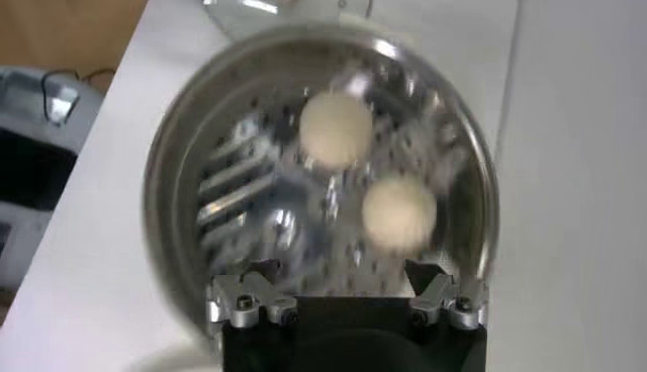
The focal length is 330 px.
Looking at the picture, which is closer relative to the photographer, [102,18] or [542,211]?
[542,211]

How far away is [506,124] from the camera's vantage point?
57.5 centimetres

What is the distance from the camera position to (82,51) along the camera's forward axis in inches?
41.09

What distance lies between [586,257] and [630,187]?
0.17 metres

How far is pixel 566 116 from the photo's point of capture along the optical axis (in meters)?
0.61

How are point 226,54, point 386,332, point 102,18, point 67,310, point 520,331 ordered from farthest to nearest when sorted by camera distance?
point 102,18 > point 520,331 > point 67,310 > point 226,54 > point 386,332

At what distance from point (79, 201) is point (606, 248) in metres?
0.84

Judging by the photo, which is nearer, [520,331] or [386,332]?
[386,332]

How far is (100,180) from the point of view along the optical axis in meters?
0.43

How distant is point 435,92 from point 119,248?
43.0cm

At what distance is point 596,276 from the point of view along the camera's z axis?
1.895ft

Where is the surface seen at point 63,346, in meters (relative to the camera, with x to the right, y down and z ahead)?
(-0.320, 0.192, 0.397)

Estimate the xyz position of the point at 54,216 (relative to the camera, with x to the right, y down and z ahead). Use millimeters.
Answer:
(-346, 37, 415)

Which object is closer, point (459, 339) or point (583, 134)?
point (459, 339)

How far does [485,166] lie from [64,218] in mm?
504

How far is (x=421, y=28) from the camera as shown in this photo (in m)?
0.57

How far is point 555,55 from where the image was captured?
2.046 feet

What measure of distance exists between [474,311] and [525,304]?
491 millimetres

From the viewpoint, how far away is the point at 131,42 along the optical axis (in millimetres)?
462

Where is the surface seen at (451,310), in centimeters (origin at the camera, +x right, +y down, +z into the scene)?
(5.7, 5.7, 15.1)

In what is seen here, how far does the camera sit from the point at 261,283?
16.9 centimetres

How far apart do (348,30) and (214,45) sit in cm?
23.1

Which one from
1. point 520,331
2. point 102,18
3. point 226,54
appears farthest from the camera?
point 102,18
